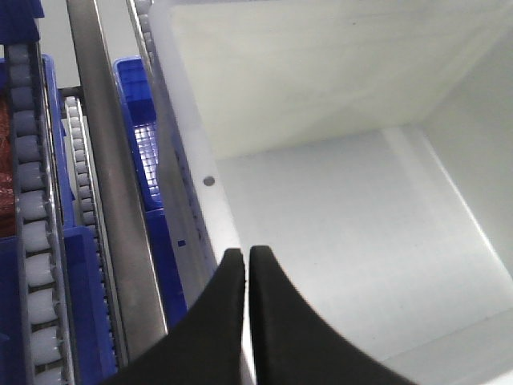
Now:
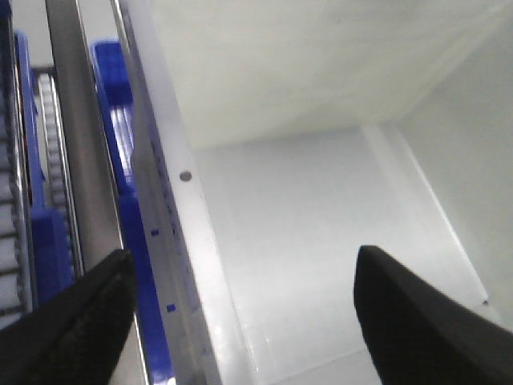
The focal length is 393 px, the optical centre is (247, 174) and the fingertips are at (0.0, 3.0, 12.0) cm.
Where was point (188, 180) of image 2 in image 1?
[211, 184]
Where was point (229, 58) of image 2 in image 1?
[247, 67]
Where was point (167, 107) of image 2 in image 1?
[189, 116]
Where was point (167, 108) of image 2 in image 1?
[189, 117]
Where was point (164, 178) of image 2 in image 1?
[189, 185]
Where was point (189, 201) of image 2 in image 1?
[213, 205]
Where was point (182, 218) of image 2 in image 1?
[207, 221]
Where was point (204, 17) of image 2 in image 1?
[222, 29]
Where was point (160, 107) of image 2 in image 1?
[183, 117]
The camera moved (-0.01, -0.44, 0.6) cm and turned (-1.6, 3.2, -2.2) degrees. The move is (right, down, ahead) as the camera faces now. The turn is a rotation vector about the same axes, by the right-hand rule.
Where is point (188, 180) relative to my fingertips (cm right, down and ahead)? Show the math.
Match in image 1: (211, 184)
Lens distortion: small
Corrected for the turn = (211, 184) rotated by (1.6, -3.2, 2.2) degrees = (189, 171)
Disparity in y = 171 - 180 = -9 px, too small to triangulate
Depth by eye ≈ 21.0 cm
Right of the camera = (x - centre x) · depth / focal length = (188 - 247) · 21.0 / 393 = -3.2 cm
Down from the camera = (y - centre y) · depth / focal length = (180 - 174) · 21.0 / 393 = 0.3 cm
Offset = (right, down, depth) - fingertips = (-3.2, 0.3, 21.0) - (0.0, 3.0, 12.0) = (-3.2, -2.7, 9.0) cm
Between the fingers? no
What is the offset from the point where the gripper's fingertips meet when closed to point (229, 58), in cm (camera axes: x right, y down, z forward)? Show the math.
Match in image 1: (247, 67)
Lens distortion: small
Corrected for the turn = (247, 67) rotated by (1.6, -3.2, 2.2) degrees = (229, 55)
Disparity in y = 55 - 58 = -3 px, too small to triangulate
Depth by eye ≈ 33.4 cm
Right of the camera = (x - centre x) · depth / focal length = (229 - 247) · 33.4 / 393 = -1.5 cm
Down from the camera = (y - centre y) · depth / focal length = (58 - 174) · 33.4 / 393 = -9.9 cm
Offset = (right, down, depth) - fingertips = (-1.5, -9.9, 33.4) - (0.0, 3.0, 12.0) = (-1.5, -12.9, 21.4) cm
Between the fingers? no
